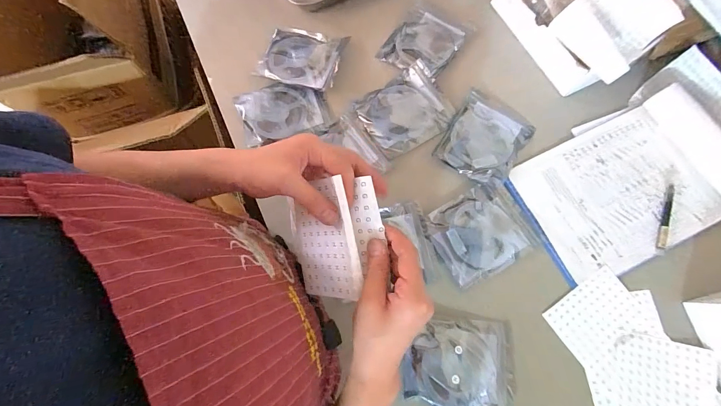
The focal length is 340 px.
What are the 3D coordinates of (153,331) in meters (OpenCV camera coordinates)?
(-0.117, 0.072, 0.191)

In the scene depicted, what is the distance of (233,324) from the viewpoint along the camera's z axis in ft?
0.757

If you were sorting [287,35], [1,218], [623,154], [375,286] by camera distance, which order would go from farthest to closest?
[287,35], [623,154], [375,286], [1,218]

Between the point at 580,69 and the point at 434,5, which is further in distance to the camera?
the point at 434,5

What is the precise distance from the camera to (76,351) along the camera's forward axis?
0.188 metres

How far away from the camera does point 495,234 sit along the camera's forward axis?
20.00 inches

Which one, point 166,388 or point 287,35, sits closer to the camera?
point 166,388

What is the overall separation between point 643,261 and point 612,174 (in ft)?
0.456

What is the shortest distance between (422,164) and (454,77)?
0.174 m

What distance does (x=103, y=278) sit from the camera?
18.6 centimetres

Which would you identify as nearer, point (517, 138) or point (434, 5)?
point (517, 138)

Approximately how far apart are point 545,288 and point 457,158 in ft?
0.762

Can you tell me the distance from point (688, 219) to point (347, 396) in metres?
0.577

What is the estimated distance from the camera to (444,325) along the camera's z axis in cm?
48.0

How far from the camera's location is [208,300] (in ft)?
0.742

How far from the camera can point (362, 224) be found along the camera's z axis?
34.6cm

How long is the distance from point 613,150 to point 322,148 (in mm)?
499

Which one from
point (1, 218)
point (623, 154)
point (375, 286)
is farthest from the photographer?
point (623, 154)

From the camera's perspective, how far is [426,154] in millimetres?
546

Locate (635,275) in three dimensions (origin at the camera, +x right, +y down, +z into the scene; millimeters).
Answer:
(407, 107, 500)

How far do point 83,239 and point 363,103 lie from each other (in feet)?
1.496

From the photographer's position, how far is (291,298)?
0.316 meters

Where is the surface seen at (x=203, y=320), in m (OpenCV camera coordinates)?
(-0.101, 0.075, 0.216)
